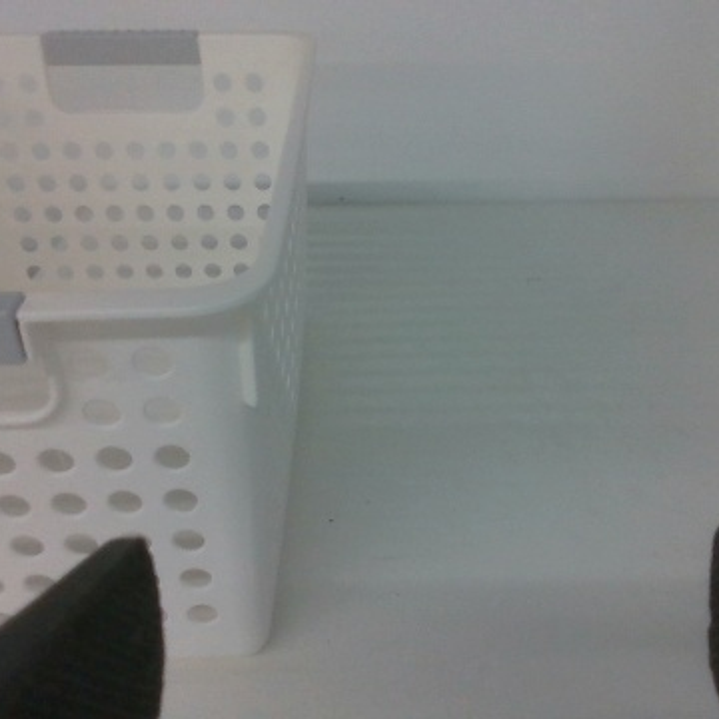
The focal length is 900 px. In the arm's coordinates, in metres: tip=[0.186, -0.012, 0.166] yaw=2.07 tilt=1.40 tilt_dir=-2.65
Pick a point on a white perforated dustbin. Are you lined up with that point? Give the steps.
White perforated dustbin: at (76, 360)
Going straight down, the gripper lands: below the picture
Offset right in the picture ≈ -0.089 m
Offset up in the picture ≈ 0.113 m
Picture right, in the arm's axes = (cos(yaw), sin(yaw)) = (cos(2.07), sin(2.07)) = (-0.479, 0.878)
Picture up, in the arm's axes = (-sin(yaw), cos(yaw)) = (-0.878, -0.479)
Move = offset right × picture right + offset up × picture up = -0.089 × (-0.479, 0.878) + 0.113 × (-0.878, -0.479) = (-0.057, -0.132) m
New position = tip + move = (0.186, -0.012) + (-0.057, -0.132) = (0.129, -0.144) m
Length of the move = √((-0.057)² + (-0.132)²) = 0.144 m
Lined up (within 0.02 m)? 0.144 ≥ 0.02, so no
